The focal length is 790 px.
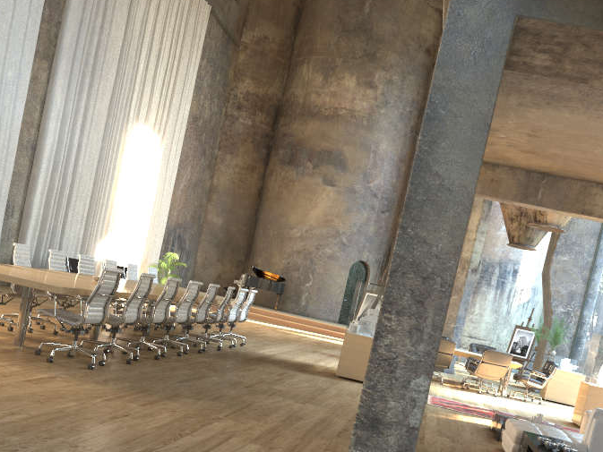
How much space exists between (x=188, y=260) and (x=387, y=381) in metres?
22.2

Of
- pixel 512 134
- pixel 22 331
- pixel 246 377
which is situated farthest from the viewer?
pixel 512 134

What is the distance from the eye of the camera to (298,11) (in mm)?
29733

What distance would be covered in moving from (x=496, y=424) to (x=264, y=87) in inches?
833

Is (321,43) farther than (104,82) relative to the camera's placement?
Yes

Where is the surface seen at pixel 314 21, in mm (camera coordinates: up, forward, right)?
(6876, 28379, 444)

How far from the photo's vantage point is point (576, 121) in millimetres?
9554

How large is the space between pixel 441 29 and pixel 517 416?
850 inches

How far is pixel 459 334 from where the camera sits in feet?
61.3

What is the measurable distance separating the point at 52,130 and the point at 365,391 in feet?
42.6

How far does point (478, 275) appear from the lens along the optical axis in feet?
84.8

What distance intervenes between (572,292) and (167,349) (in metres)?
11.4

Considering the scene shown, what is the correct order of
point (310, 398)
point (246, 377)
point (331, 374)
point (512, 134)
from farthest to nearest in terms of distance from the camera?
point (331, 374) → point (512, 134) → point (246, 377) → point (310, 398)

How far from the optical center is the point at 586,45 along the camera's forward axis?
221 inches

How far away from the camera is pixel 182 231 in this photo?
25.9 metres

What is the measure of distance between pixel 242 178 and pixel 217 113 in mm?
2497

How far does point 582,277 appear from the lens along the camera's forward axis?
18641 mm

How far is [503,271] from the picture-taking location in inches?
1018

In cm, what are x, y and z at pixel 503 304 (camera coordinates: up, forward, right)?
(-258, 2581, 666)

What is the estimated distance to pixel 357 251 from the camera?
2711 centimetres

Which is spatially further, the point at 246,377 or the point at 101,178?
the point at 101,178

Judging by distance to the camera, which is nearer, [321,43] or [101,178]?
[101,178]

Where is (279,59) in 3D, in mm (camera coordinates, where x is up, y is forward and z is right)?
(5773, 29174, -775)
